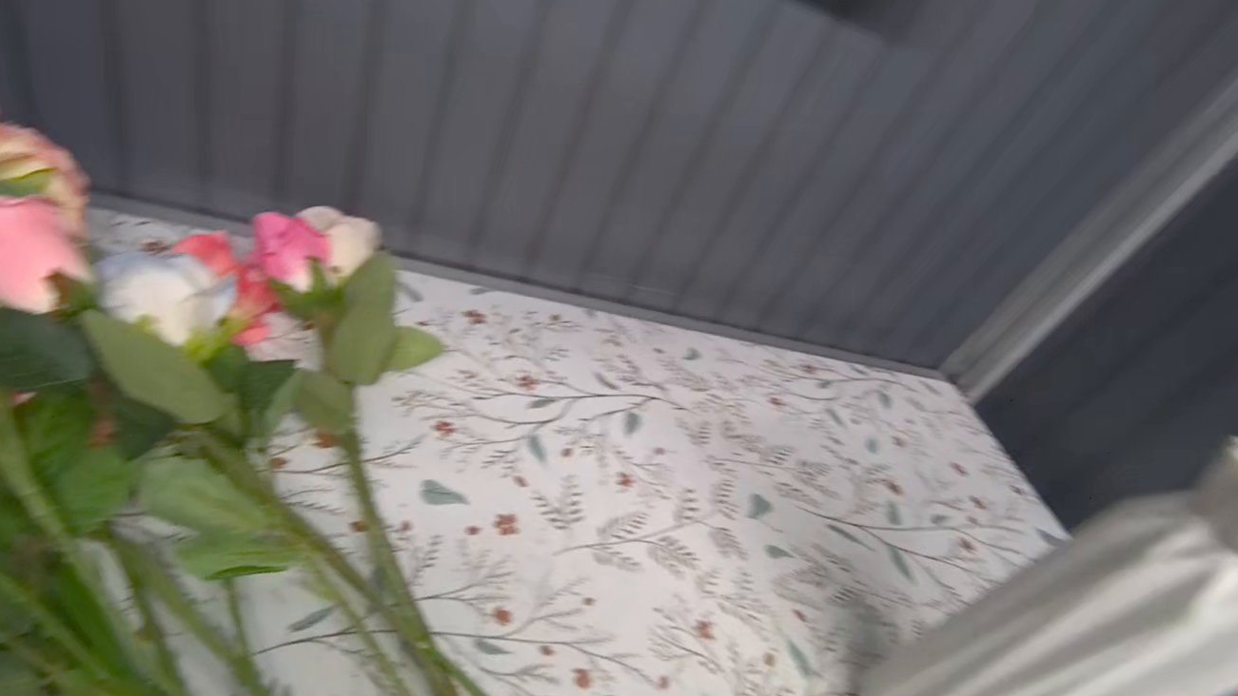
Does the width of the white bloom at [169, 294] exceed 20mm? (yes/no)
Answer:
yes
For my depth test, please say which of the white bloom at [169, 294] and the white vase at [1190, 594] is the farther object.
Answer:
The white bloom.
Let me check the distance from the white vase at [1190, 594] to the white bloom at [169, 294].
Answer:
I get 48.5cm.
